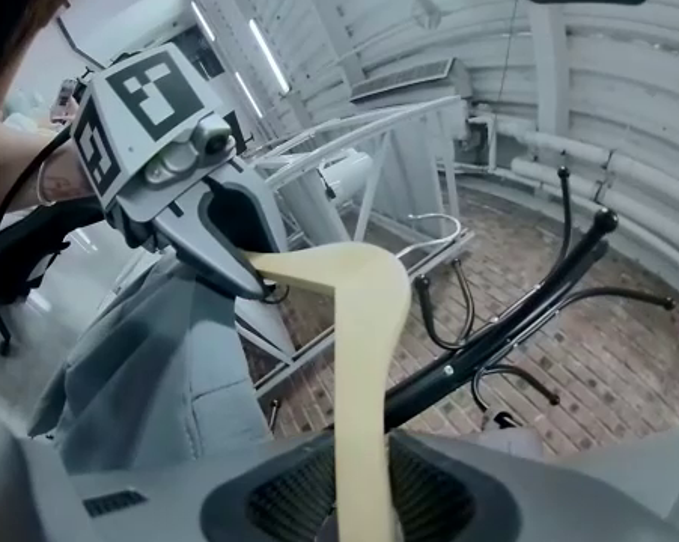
- What's the camera's distance to the rack near [517, 324]?
- 24.3 centimeters
- What's the camera's distance to the spot at pixel [339, 160]?
- 89.4 centimeters
- What's the camera's distance to the spot at pixel [414, 392]?
- 26.3 centimeters
- What's the camera's distance to the spot at pixel [208, 140]?
- 14.9 centimeters
- What's the camera's distance to the spot at pixel [297, 363]?
- 85.0 centimeters
- What's the camera's distance to the spot at pixel [310, 199]?
- 82.2 centimeters
- In terms of distance to the camera, which is greater: the spot at pixel [511, 142] or the spot at pixel [422, 372]?
- the spot at pixel [511, 142]
- What's the straight distance from the spot at pixel [414, 392] over to the rack near [517, 324]?
- 16.8 centimeters
